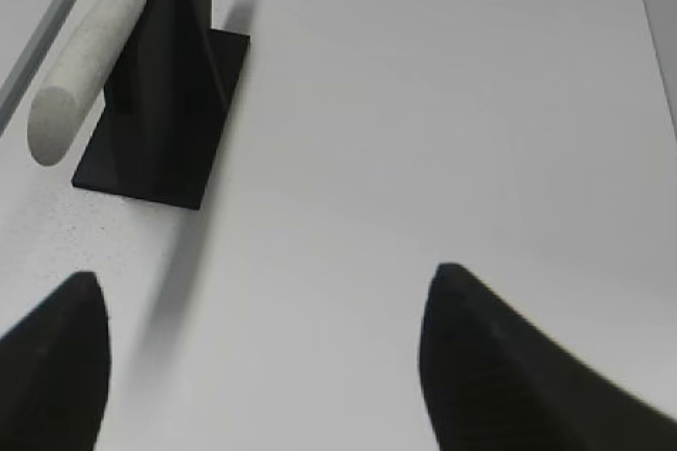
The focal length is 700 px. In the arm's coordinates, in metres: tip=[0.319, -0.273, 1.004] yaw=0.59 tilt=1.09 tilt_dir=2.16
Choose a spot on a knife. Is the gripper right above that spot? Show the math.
Knife: at (90, 50)
Spot straight below the gripper: below the picture
Error right in the picture ≈ -0.069 m
Error up in the picture ≈ 0.158 m
Picture right, in the arm's axes = (cos(yaw), sin(yaw)) = (cos(0.59), sin(0.59)) = (0.831, 0.556)
Picture up, in the arm's axes = (-sin(yaw), cos(yaw)) = (-0.556, 0.831)
Move = error right × picture right + error up × picture up = -0.069 × (0.831, 0.556) + 0.158 × (-0.556, 0.831) = (-0.145, 0.093) m
Target = tip + move = (0.319, -0.273) + (-0.145, 0.093) = (0.174, -0.180) m
Length of the move = √((-0.145)² + 0.093²) = 0.172 m
Lined up (within 0.02 m)? 0.172 ≥ 0.02, so no
